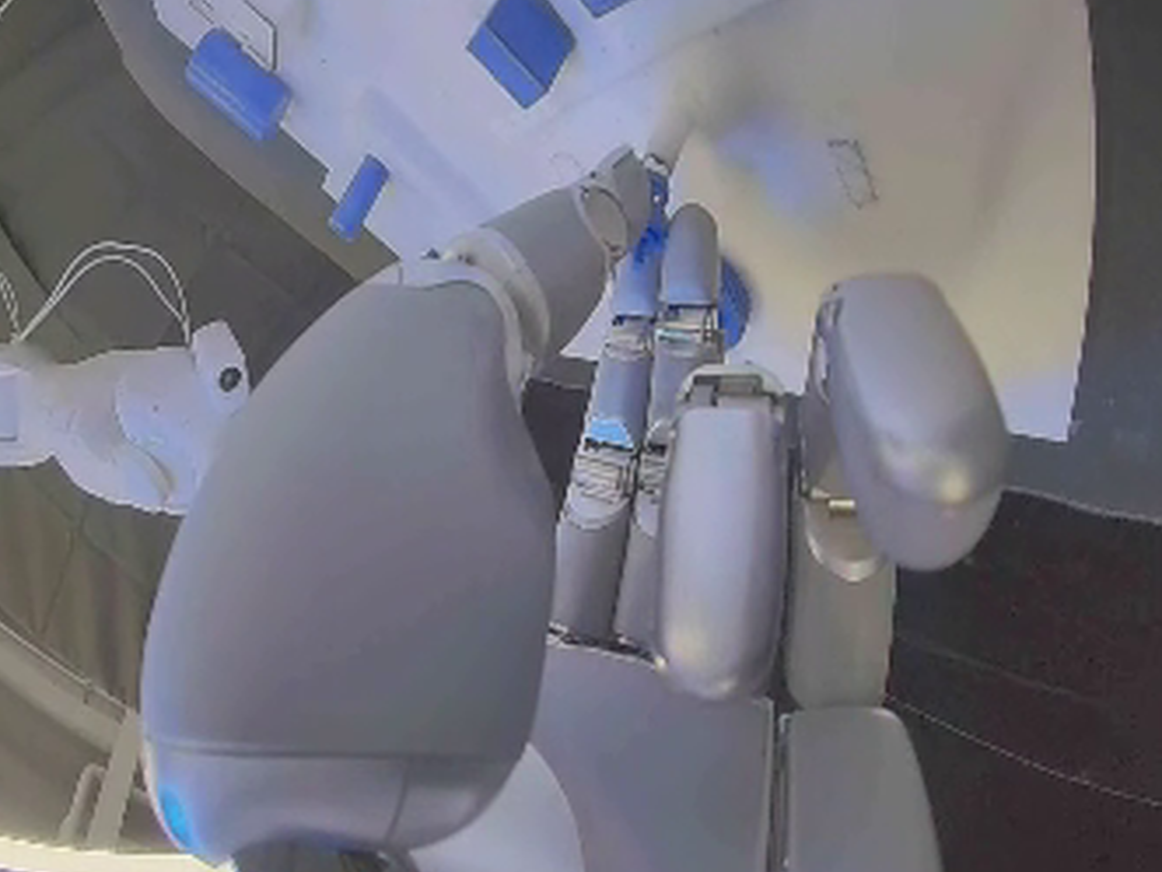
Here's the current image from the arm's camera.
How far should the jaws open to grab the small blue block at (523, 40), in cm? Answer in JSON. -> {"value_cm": 2.0}
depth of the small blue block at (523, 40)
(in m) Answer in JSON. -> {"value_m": 0.106}
